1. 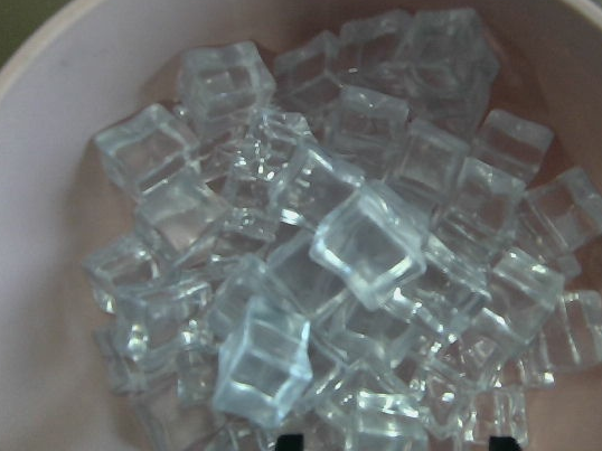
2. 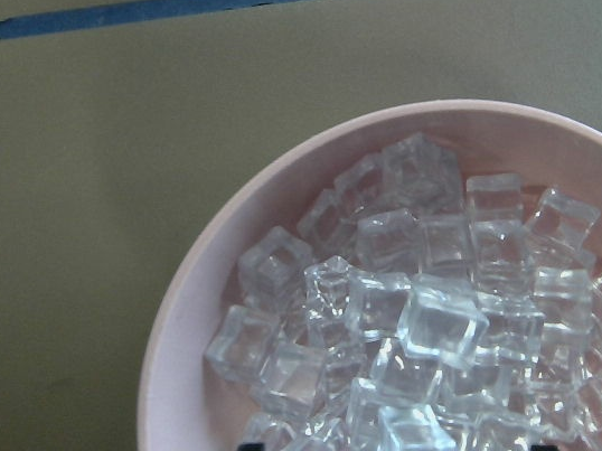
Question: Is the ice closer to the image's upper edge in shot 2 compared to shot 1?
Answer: No.

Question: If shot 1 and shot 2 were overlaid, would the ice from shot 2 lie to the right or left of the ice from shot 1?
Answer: Right.

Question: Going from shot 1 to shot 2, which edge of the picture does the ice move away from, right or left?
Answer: Left.

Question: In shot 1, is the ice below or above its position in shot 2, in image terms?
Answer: Above.

